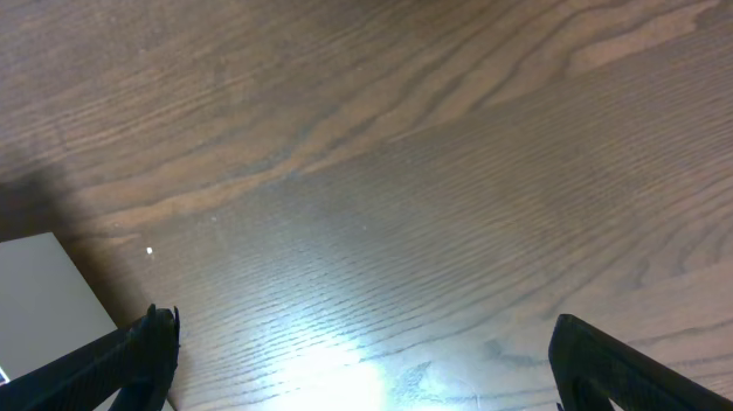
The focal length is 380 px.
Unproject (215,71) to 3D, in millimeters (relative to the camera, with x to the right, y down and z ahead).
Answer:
(-118, -104, 292)

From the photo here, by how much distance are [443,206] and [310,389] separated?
0.190m

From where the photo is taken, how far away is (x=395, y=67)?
0.954 ft

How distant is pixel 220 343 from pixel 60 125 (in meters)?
0.219

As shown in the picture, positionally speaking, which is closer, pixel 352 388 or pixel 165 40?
pixel 165 40

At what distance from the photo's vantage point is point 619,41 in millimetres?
287

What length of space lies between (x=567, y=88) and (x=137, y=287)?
38.0cm

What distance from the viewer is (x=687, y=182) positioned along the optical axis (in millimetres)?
298

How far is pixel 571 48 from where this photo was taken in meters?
0.288

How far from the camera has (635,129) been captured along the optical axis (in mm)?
294

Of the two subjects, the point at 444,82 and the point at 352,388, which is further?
the point at 352,388

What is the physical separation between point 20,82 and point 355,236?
0.292 meters

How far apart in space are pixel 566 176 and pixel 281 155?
225mm

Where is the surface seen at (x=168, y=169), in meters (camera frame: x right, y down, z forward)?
(-0.158, -0.029, 0.301)

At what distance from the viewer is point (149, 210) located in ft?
0.999

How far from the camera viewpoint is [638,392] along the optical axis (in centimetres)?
6.7

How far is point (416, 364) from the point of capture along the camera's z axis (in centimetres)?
31.6

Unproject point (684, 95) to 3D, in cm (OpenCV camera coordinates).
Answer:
(24.4, -8.5, 29.1)

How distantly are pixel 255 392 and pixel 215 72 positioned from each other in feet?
0.870

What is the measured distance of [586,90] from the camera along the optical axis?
0.955ft
